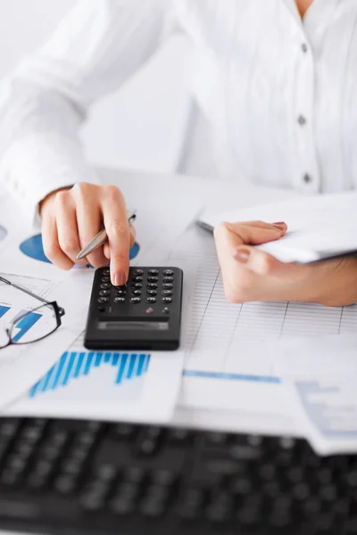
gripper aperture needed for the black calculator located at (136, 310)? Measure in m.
0.08 metres or so.

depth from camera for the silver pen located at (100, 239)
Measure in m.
Approximately 0.83 metres.

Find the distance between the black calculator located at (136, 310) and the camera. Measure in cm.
The depth is 76 centimetres.

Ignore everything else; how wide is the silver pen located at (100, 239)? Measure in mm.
Approximately 10 millimetres.

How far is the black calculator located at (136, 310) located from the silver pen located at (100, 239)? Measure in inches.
Straight line: 4 inches.

